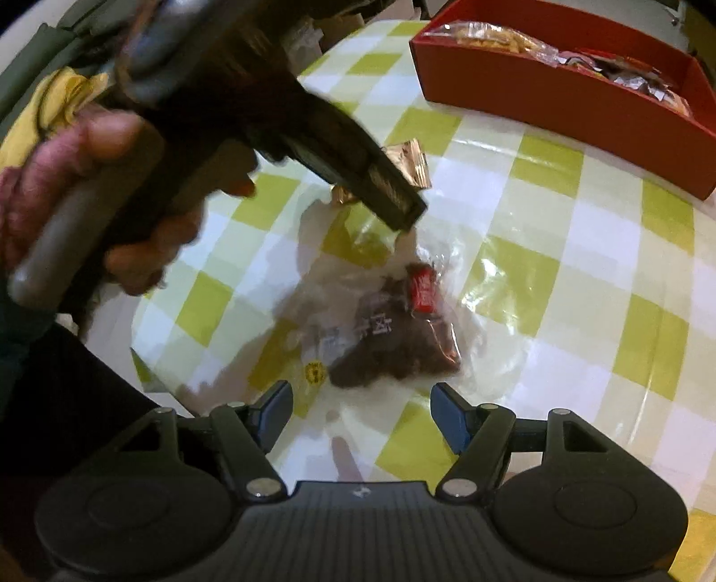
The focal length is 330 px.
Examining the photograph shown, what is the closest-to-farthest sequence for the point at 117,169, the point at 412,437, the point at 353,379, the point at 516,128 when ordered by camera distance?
the point at 117,169
the point at 412,437
the point at 353,379
the point at 516,128

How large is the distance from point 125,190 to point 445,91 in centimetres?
27.2

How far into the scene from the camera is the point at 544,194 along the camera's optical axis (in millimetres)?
208

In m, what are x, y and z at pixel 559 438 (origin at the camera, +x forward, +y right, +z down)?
(0.068, 0.049, 0.032)

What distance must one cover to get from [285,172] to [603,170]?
0.282 m

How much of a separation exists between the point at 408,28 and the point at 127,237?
1.531 ft

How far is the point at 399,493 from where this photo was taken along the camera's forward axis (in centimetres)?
5.5

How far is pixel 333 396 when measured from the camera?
20.7cm

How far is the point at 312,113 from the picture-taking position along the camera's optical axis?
0.102m

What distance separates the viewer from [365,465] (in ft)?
0.611

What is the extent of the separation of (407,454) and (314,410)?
6.5 centimetres

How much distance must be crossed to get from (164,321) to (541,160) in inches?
14.07

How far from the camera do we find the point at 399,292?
0.704 feet

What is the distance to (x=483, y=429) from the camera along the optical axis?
0.080m

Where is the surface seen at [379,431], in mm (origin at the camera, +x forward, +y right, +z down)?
(191, 11, 73)

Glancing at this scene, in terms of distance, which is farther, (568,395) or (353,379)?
(353,379)

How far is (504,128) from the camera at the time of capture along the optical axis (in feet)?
0.779

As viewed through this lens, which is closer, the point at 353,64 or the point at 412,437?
the point at 412,437

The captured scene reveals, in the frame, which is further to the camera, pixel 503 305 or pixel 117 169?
pixel 503 305

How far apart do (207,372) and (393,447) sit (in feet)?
0.511

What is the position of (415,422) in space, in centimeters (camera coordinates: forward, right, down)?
(18.7, 3.2, 6.6)

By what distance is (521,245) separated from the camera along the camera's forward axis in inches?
7.96

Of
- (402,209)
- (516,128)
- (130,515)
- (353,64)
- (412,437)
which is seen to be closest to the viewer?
(130,515)
